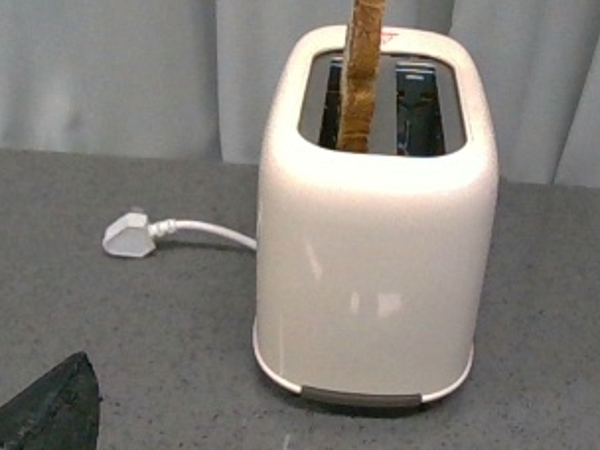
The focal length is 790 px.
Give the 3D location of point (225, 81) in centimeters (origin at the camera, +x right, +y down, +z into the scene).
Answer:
(-6.4, -12.6, 70.1)

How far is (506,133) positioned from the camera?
698 mm

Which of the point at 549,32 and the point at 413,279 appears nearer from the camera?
the point at 413,279

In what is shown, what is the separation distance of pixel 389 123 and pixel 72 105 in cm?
39.4

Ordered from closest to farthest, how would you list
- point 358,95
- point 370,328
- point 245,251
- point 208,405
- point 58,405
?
point 58,405 → point 358,95 → point 370,328 → point 208,405 → point 245,251

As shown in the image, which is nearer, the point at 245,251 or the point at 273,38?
the point at 245,251

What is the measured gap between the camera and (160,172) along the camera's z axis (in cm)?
71.9

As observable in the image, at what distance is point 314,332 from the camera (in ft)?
1.447

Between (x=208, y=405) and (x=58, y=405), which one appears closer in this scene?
(x=58, y=405)

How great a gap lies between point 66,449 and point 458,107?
1.310 ft

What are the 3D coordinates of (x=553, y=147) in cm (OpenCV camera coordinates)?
(23.0, -7.1, 70.2)

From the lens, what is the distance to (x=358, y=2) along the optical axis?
0.403 m

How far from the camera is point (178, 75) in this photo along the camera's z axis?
707 mm

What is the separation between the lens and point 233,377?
1.632ft

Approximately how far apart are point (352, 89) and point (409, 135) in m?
0.107

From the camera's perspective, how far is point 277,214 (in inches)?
16.29

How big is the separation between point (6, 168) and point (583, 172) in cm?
52.0

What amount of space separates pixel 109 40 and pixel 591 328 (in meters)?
0.463

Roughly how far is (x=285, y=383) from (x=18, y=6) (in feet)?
1.412

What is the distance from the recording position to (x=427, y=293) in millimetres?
417

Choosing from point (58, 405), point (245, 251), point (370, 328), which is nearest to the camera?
point (58, 405)

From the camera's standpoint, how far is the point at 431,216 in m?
0.393

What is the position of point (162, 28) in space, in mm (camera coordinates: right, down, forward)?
(-116, -168, 684)
